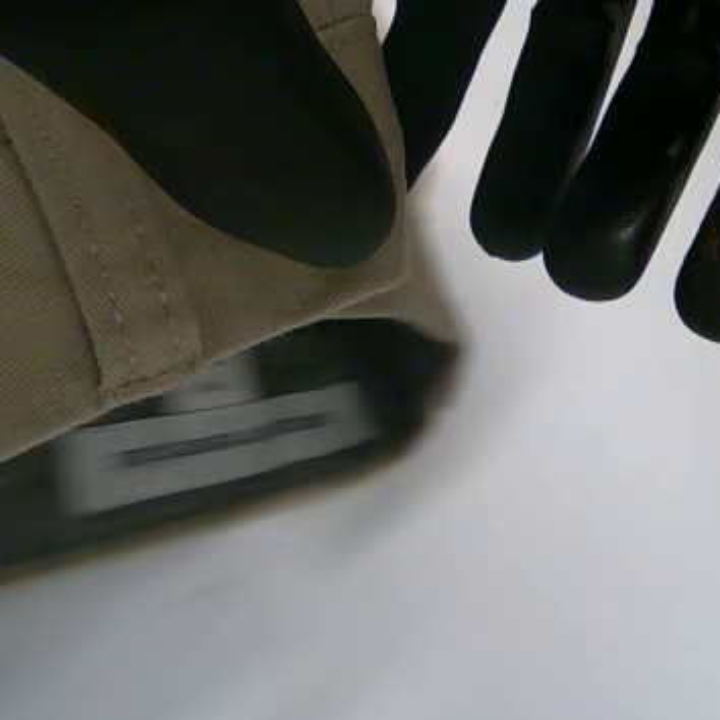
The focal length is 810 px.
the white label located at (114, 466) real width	0.017 metres
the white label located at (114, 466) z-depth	0.164 metres
